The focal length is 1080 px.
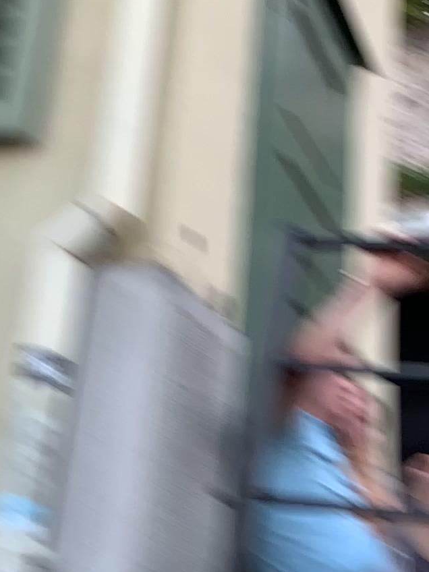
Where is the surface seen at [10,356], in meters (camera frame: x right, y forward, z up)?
(-0.45, 2.42, -0.15)

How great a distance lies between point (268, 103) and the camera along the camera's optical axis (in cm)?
313

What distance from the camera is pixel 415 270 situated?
2502 millimetres

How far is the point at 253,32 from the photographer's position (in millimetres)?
3072

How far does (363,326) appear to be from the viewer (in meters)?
2.49

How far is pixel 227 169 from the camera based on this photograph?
2.78 metres

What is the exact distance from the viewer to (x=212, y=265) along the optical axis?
8.59ft

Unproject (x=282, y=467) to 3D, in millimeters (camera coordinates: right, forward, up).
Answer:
(166, 2610, -436)

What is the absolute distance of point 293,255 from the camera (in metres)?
2.56

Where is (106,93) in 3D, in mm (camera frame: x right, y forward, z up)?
(-270, 2684, 481)

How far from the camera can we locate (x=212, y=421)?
2.51 meters

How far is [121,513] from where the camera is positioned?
2185 millimetres
